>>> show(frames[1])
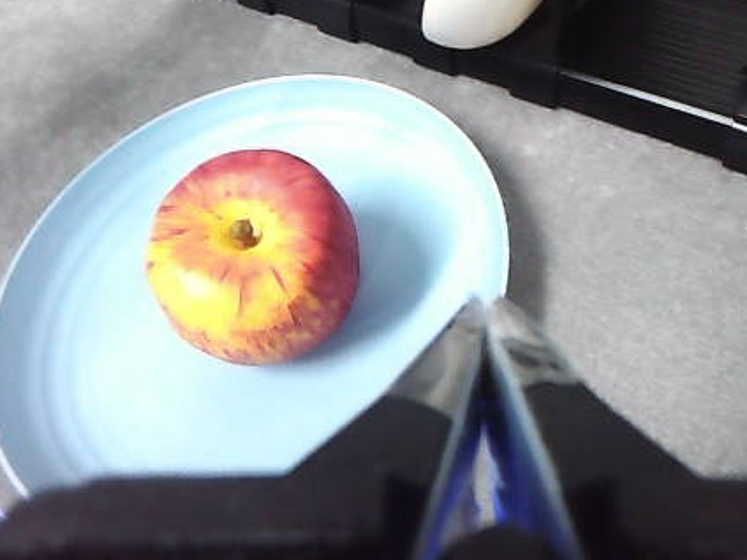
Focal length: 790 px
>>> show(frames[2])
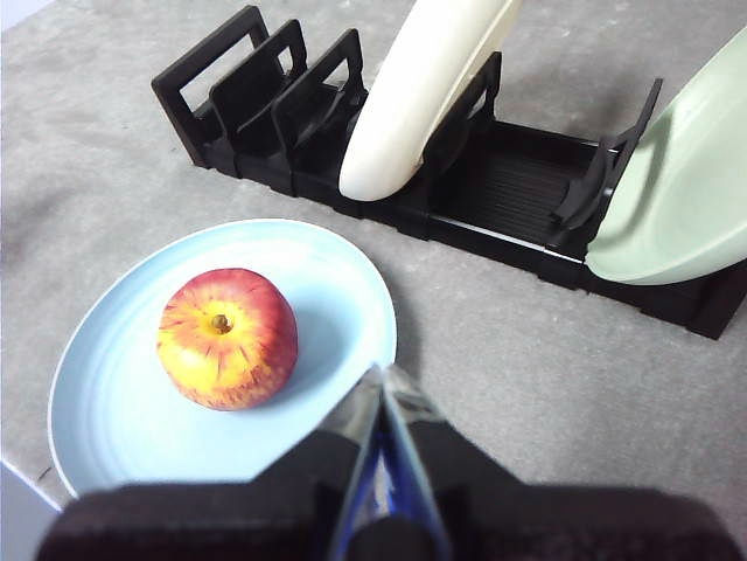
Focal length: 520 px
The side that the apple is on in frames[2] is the left.
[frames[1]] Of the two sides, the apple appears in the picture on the left.
